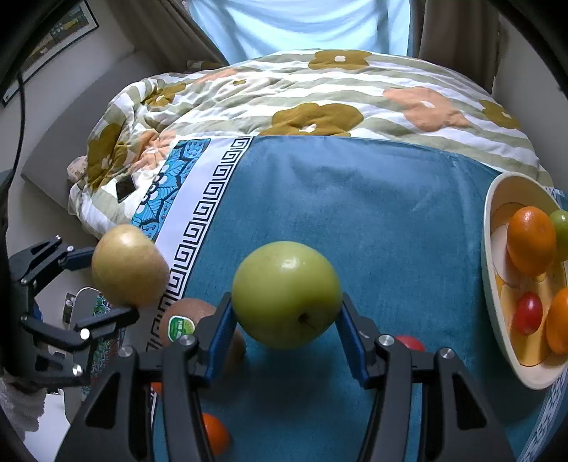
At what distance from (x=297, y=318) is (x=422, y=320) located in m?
0.100

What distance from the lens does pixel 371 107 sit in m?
0.494

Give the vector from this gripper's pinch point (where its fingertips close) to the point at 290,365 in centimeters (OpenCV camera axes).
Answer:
(0.3, 4.6, 0.2)

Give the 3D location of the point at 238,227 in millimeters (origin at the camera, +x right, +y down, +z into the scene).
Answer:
(-40, -13, 188)

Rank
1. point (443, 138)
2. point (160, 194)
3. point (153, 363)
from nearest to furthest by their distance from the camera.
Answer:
point (153, 363) < point (160, 194) < point (443, 138)

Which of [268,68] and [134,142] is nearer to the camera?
[134,142]

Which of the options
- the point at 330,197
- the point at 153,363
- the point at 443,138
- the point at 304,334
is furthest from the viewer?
the point at 443,138

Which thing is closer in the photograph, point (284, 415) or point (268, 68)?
point (284, 415)

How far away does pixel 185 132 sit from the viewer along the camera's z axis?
0.666 metres

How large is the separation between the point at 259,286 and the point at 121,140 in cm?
93.1

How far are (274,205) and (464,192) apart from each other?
186 millimetres

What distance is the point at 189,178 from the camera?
233mm

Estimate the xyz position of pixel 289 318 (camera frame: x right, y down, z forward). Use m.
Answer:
(0.002, 0.032, 0.086)

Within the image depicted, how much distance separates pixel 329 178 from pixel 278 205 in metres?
0.054

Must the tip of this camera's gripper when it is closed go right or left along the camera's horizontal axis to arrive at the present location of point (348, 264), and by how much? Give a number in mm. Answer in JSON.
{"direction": "right", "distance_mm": 45}

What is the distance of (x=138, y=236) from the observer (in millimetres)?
134

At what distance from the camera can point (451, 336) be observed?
11.0 cm

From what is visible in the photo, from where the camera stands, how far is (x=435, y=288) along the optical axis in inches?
5.06

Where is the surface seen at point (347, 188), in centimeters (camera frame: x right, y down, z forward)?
(5.5, -4.7, 18.1)

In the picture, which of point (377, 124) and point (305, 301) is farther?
point (377, 124)

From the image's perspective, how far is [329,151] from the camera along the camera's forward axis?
20.6 centimetres

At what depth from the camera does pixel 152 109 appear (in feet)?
2.341

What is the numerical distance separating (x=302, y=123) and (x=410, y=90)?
42.8 centimetres

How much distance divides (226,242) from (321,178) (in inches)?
4.01

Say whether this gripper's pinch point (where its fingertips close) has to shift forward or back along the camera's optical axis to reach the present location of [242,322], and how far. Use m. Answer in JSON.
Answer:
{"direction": "back", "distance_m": 0.033}

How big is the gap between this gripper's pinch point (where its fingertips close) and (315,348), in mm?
40

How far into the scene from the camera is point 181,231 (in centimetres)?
20.0
